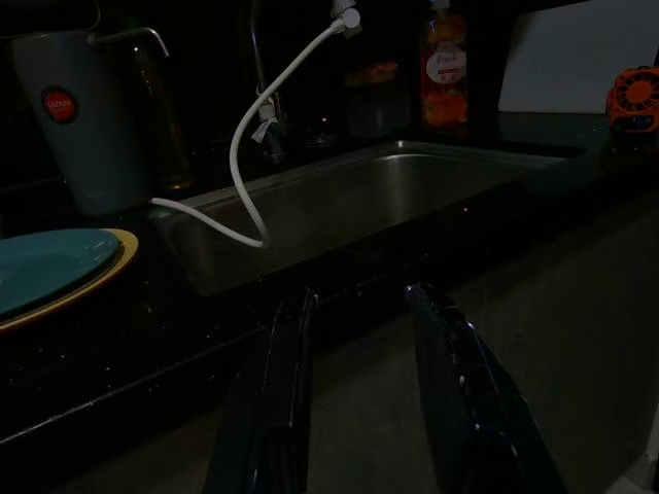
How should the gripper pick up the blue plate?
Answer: Grip it gently by the rim and keep it level so that it doesn't slip or chip.
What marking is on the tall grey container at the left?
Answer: A round red label reading "JAPAN"
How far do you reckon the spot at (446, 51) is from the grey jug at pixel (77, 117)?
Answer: Approx. 0.625 m
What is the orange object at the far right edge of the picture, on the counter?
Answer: It is a small orange device with a round, fan-like grille on its front.
